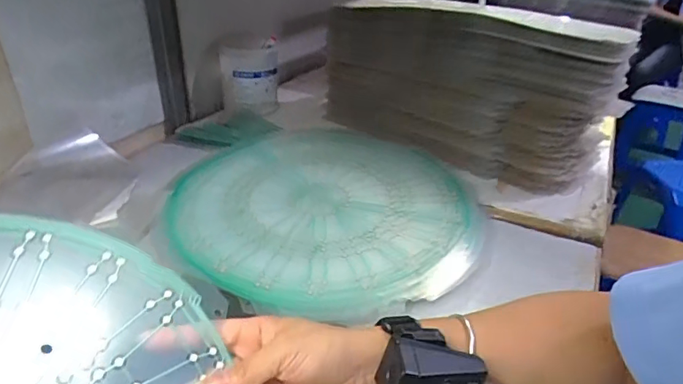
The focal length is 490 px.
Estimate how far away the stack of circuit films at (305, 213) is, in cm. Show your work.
Endpoints: (165, 203), (482, 249)
Real span ~ 39.3 cm
Apparent span = sqrt((482 - 165)**2 + (249 - 203)**2) = 320 px
Distance = focal length * real span / apparent span = 490 * 39.3 / 320 = 60.2 cm
